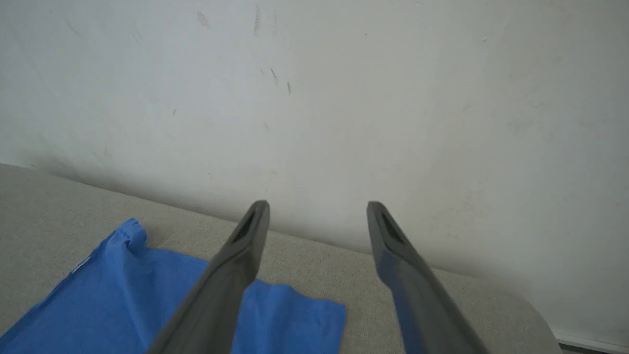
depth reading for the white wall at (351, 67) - 26.1cm
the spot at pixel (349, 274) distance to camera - 34.1cm
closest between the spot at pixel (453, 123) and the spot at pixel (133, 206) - the spot at pixel (453, 123)
